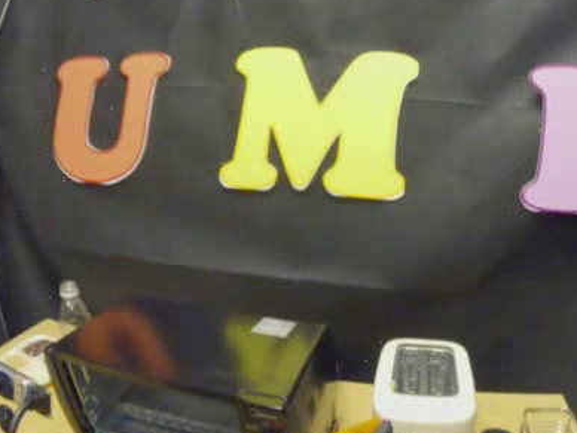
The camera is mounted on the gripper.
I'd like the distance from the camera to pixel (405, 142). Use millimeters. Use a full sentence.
The distance from the camera to pixel (405, 142) is 823 millimeters.
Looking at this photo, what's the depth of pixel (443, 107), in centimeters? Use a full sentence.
The camera is separated from pixel (443, 107) by 79.6 centimeters.
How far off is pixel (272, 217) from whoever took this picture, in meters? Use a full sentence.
From where the picture was taken, pixel (272, 217) is about 0.907 meters away.
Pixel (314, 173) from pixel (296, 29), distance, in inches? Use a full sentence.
As the crow flies, pixel (314, 173) to pixel (296, 29) is 12.5 inches.
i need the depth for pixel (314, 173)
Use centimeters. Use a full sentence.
Pixel (314, 173) sits 87.9 centimeters from the camera.
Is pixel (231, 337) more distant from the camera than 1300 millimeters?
nope
